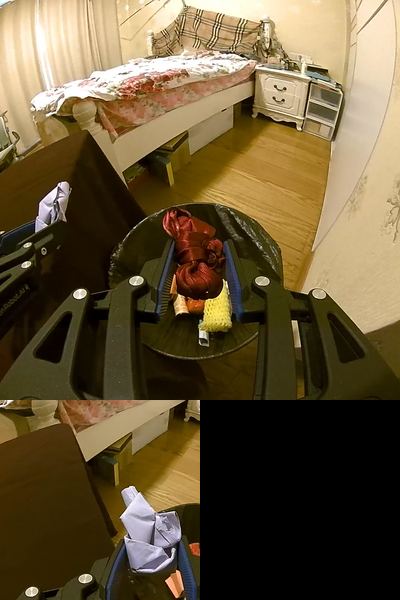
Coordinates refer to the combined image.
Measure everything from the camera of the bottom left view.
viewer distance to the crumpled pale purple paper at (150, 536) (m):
0.108
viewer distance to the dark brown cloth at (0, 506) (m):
0.216
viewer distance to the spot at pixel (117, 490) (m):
1.038
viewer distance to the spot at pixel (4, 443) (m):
0.354
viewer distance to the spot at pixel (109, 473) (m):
1.035
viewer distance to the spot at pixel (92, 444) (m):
0.844
